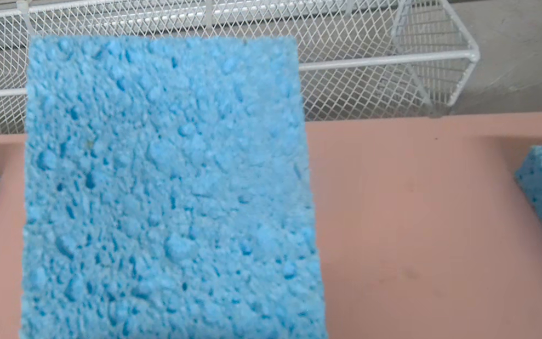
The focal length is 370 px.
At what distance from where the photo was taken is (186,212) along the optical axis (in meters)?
0.076

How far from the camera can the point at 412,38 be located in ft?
1.037

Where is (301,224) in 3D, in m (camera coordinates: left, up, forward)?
(-0.006, -0.012, 0.086)

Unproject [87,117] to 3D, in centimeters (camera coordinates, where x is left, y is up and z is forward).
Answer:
(4.0, 1.1, 7.5)

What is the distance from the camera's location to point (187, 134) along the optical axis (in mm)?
82

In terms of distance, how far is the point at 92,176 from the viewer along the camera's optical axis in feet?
0.235

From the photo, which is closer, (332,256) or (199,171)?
(199,171)

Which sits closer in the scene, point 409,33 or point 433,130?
point 433,130

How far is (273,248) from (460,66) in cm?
20.1

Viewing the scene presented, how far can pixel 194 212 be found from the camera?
77 mm

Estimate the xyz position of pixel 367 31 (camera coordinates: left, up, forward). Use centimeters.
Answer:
(-7.2, 10.2, 33.5)

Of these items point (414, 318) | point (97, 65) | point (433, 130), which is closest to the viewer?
point (97, 65)

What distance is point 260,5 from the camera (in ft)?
1.020

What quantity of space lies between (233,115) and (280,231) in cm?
2.7

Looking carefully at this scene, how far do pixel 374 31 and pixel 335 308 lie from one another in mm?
258

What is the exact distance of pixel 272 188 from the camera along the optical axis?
8.5 cm

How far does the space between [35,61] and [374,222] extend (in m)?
0.129

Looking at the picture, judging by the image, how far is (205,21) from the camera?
12.22 inches

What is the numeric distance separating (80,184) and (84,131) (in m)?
0.011

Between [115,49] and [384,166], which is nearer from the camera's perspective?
[115,49]

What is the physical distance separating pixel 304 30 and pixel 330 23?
0.020 metres

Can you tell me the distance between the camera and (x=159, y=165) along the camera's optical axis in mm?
77

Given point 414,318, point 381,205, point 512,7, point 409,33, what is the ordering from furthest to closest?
point 512,7
point 409,33
point 381,205
point 414,318
